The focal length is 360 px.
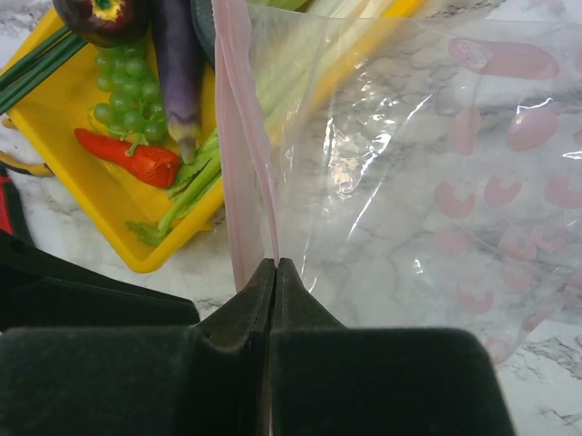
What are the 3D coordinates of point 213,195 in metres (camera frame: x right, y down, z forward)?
(-0.065, -0.020, 0.292)

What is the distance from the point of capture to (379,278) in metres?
0.325

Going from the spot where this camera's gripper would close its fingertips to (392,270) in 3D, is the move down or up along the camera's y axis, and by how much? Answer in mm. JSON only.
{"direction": "down", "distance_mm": 26}

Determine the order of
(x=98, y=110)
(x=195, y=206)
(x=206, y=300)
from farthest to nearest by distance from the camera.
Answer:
(x=206, y=300) → (x=98, y=110) → (x=195, y=206)

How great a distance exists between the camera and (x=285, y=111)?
333 millimetres

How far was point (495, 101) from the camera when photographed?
11.96 inches

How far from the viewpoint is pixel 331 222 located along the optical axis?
1.097ft

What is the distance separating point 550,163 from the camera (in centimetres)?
29.5

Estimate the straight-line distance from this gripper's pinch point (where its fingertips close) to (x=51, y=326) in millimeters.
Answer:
101

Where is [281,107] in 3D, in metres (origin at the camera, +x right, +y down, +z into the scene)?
(-0.011, -0.104, 0.331)

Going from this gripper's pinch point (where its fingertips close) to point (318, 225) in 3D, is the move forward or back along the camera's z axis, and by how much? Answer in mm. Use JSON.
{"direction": "forward", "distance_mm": 188}

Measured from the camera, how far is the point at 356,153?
1.079 feet

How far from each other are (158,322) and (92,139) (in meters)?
0.271

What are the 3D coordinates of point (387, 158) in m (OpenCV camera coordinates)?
(0.086, -0.056, 0.323)

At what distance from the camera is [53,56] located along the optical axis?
13.05 inches

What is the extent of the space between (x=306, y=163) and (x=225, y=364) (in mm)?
304

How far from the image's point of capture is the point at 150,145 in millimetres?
332

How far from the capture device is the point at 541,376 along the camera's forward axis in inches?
11.67

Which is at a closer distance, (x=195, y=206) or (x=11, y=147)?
(x=195, y=206)

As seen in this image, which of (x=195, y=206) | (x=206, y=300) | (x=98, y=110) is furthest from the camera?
(x=206, y=300)

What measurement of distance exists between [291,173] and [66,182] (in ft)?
0.674

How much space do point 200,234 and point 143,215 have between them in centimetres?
6.3

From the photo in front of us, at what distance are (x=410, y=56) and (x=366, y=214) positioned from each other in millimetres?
147

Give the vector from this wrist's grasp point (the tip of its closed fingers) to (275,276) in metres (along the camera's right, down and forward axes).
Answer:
(0.000, 0.000, -0.027)

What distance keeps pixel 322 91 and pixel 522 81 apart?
170 millimetres

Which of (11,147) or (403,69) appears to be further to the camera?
(11,147)

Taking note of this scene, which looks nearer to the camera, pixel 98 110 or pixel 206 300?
pixel 98 110
